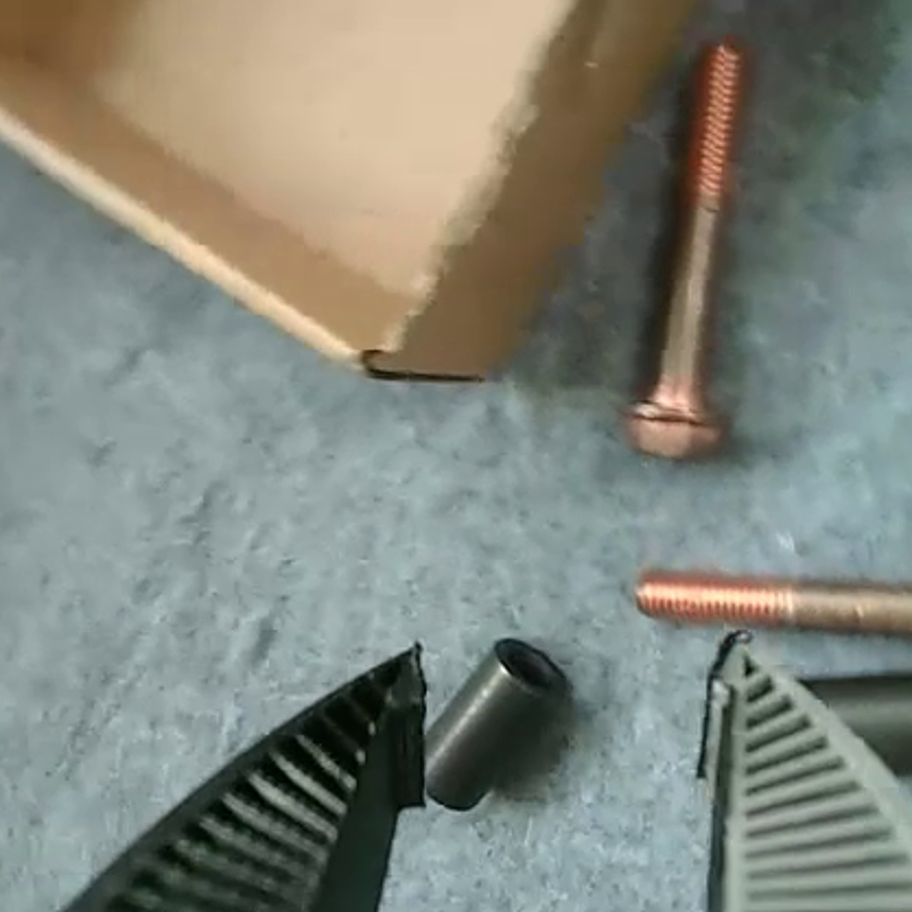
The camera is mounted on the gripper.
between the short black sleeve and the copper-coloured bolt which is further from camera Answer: short black sleeve
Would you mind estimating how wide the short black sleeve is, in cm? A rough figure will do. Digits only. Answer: 2
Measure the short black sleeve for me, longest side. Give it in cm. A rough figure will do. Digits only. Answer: 4
